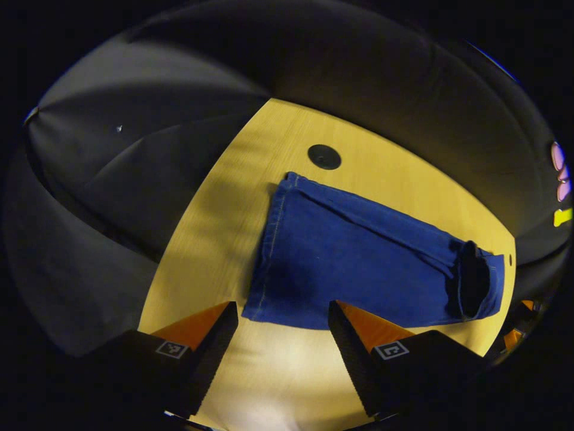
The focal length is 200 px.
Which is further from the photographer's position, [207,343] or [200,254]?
[200,254]

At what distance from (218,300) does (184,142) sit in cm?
34.6

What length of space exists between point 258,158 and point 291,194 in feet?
0.27

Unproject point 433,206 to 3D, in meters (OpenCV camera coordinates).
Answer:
(0.274, -0.020, 0.281)

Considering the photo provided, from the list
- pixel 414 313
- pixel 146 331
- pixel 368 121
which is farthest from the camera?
pixel 368 121

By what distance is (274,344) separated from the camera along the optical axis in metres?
0.16

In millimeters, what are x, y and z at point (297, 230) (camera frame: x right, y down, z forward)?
(12, 19, 215)

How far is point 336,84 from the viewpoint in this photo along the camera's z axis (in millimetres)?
223

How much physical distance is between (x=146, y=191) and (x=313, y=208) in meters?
0.37

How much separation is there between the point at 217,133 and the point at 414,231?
40.4cm

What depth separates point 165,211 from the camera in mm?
389

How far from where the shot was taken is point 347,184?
0.27m

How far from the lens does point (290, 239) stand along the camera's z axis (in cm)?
20.8

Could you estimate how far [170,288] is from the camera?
16.1 cm

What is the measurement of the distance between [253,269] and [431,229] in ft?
0.93

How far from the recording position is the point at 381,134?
1.048 ft

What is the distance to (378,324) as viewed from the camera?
0.09 m

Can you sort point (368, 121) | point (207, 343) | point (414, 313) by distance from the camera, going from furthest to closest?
point (368, 121)
point (414, 313)
point (207, 343)

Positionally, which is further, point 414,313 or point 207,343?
point 414,313

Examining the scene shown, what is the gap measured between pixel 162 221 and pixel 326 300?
1.374 ft

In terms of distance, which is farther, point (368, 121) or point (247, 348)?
point (368, 121)

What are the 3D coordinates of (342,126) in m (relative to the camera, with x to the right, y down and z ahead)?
(0.107, -0.194, 0.318)

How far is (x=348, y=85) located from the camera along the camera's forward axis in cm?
21.5
